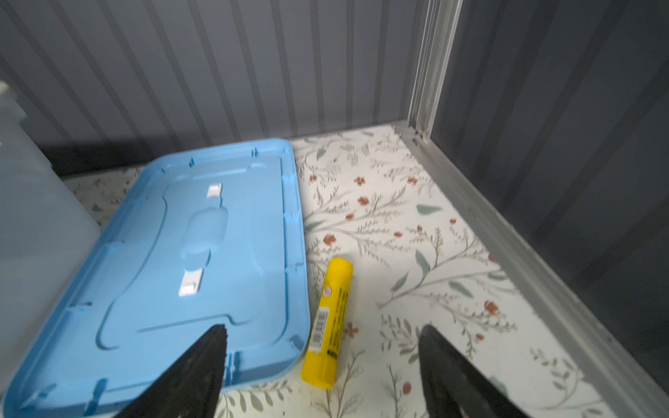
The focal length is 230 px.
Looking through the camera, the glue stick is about 189 mm away.
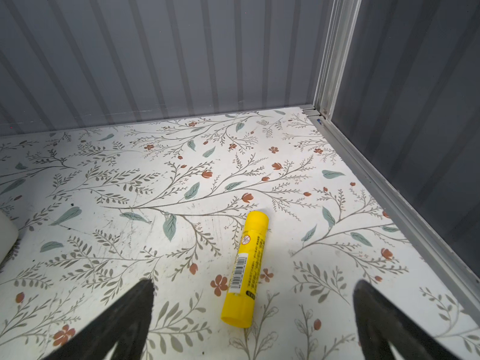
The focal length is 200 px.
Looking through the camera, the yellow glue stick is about 179 mm away.
